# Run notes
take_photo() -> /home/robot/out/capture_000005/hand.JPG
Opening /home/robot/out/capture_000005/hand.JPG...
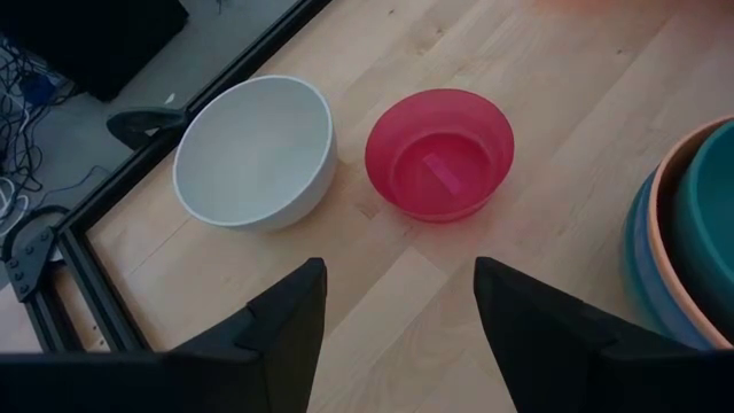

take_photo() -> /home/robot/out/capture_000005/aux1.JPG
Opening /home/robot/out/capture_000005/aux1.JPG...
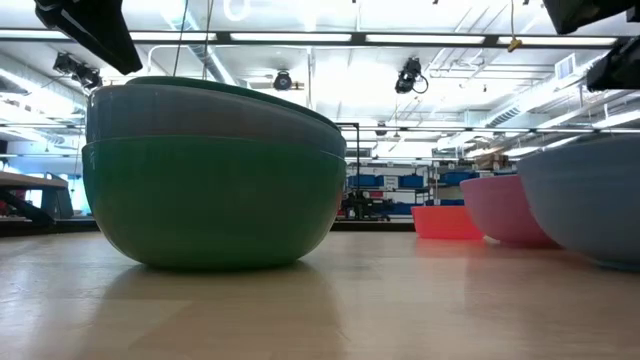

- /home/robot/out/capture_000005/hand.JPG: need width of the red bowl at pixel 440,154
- 115 mm
